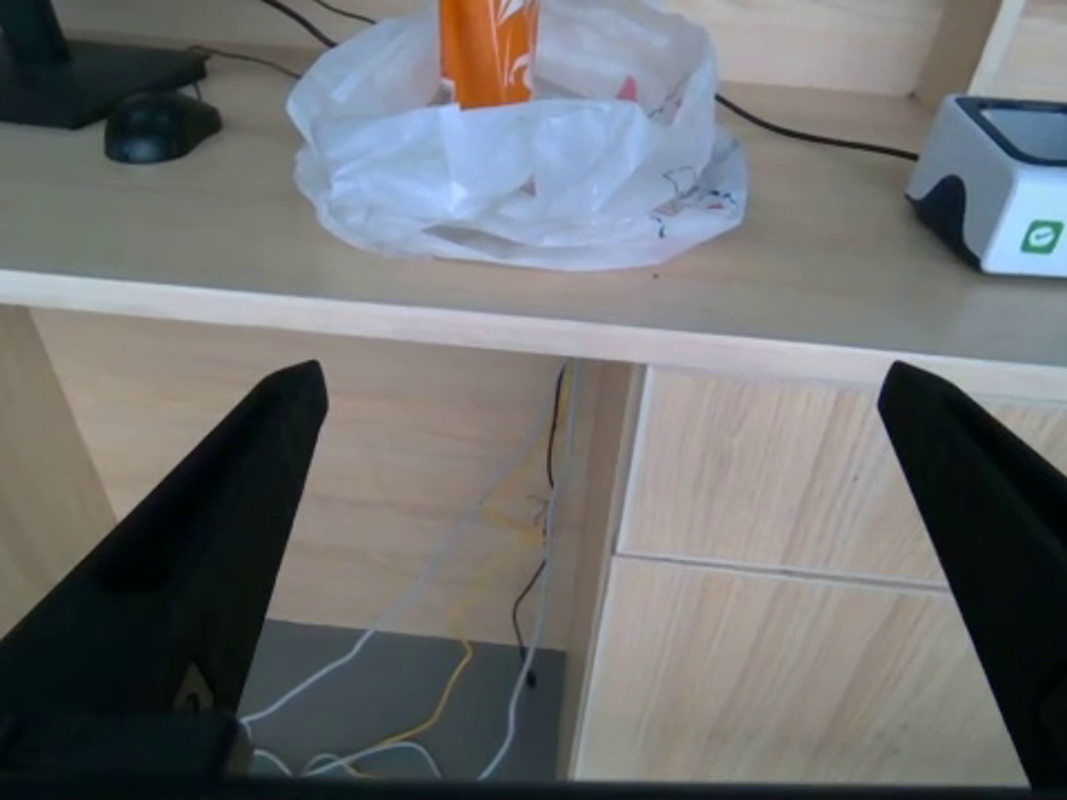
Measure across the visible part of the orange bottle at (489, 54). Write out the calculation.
Physical size ≈ 5.5 cm
Edges: (443, 54), (534, 54)
Apparent size = 534 − 443 = 91 px
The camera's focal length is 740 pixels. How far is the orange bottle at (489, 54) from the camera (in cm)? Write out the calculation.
Distance from the camera = focal length × physical size / apparent size = 740 × 5.5 / 91 = 44.7 cm
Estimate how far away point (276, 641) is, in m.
1.266
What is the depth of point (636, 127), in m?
0.303
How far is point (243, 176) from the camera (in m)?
0.455
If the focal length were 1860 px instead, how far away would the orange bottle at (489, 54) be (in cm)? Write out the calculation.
Distance from the camera = focal length × physical size / apparent size = 1860 × 5.5 / 91 = 112.4 cm
